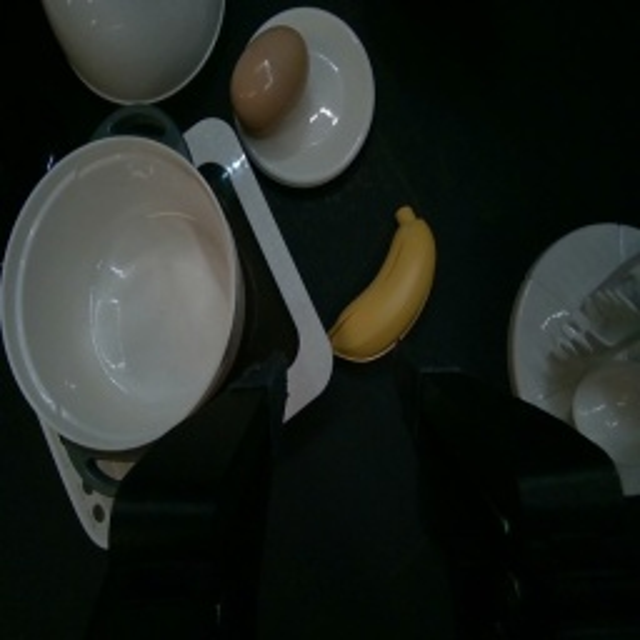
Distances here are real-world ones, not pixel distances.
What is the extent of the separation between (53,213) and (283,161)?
140 millimetres

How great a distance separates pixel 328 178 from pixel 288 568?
19.7 centimetres

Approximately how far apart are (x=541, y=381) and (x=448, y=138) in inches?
5.49

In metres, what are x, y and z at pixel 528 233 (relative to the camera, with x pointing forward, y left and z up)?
(0.269, -0.142, 0.044)

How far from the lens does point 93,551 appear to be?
0.853ft

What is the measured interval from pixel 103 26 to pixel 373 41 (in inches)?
7.26

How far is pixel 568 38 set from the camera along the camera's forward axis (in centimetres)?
28.4

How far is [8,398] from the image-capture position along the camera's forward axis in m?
0.27

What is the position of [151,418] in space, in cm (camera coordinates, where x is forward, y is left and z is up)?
(22.5, 9.8, -4.3)

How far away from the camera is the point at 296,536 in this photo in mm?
257

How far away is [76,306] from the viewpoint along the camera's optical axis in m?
0.23

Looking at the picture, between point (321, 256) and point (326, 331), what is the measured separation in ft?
0.13

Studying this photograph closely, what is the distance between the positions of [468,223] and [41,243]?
265mm

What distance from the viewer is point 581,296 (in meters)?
0.24

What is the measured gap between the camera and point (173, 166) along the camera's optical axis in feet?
0.71

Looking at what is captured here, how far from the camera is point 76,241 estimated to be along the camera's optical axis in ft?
0.76

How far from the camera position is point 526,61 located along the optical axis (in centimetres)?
28.4

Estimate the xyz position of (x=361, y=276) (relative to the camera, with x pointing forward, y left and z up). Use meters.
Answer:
(0.271, -0.027, 0.022)
